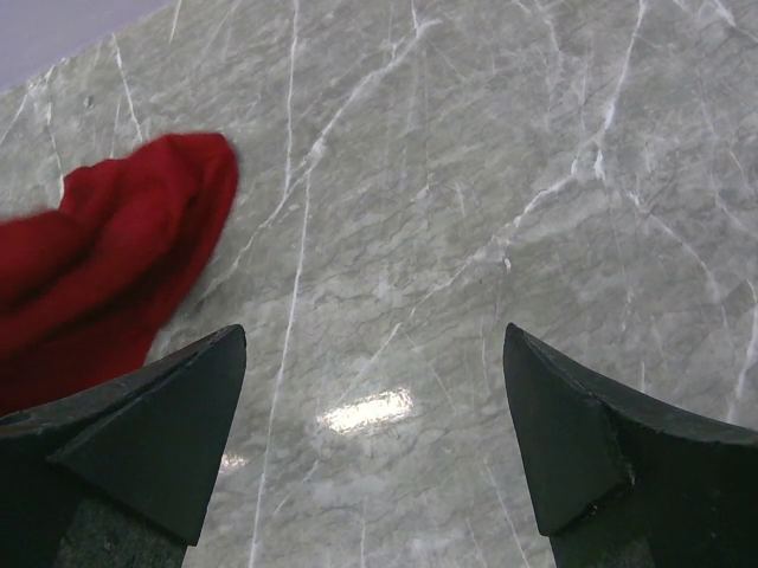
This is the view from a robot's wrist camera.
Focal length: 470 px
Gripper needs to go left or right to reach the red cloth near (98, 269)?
Left.

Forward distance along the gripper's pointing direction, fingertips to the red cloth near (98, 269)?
15.1 cm.

